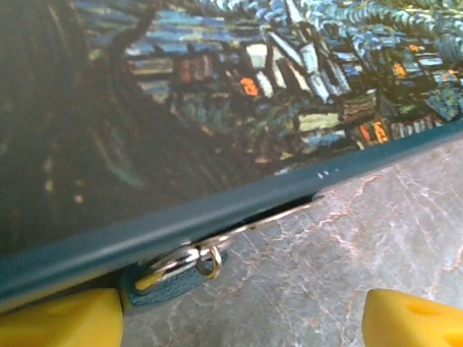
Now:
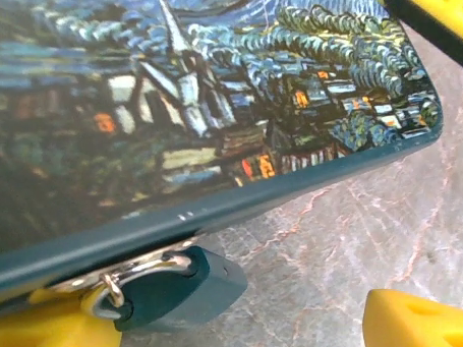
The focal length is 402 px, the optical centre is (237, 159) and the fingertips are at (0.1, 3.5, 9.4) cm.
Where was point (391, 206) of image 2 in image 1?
[439, 196]
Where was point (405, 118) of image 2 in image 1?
out of view
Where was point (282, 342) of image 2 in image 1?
[335, 320]
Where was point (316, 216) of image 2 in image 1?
[367, 201]
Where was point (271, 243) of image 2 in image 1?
[324, 224]
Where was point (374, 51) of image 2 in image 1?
[453, 26]
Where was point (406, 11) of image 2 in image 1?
out of view
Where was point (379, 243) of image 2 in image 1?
[427, 232]
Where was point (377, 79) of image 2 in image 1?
[458, 53]
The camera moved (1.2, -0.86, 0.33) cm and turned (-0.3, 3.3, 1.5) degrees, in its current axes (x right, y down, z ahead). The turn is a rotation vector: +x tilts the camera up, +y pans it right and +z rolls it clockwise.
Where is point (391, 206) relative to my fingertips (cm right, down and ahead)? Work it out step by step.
In image 1: (439, 196)
Lens distortion: small
Without the rotation = (439, 196) rotated by (0.3, -3.3, -1.5) degrees = (412, 188)
Shift in x = 412 - 391 = 21 px
Pixels from centre = 412 - 237 = 175 px
Depth = (focal length · move right - pixels from centre · move ahead) / shift = (402 · 1.2 - 175 · 0.33) / 21 = (482.4 - 57.75) / 21 = 424.65 / 21 = 20.2 cm
Right of the camera = (x - centre x) · depth / focal length = (391 - 237) · 20.2 / 402 = 7.7 cm
Down from the camera = (y - centre y) · depth / focal length = (206 - 159) · 20.2 / 402 = 2.4 cm
Offset = (right, down, depth) - fingertips = (7.7, 2.4, 20.2) - (0.1, 3.5, 9.4) = (7.6, -1.1, 10.8) cm
Would the fingertips close on that exact spot? no
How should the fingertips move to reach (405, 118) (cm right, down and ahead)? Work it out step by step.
In image 1: out of view, so can't triangulate
Depth by eye ≈ 8.7 cm
Right of the camera = (x - centre x) · depth / focal length = (405 - 237) · 8.7 / 402 = 3.6 cm
Down from the camera = (y - centre y) · depth / focal length = (118 - 159) · 8.7 / 402 = -0.9 cm
Offset = (right, down, depth) - fingertips = (3.6, -0.9, 8.7) - (0.1, 3.5, 9.4) = (3.5, -4.4, -0.7) cm
Would the fingertips close on that exact spot? no
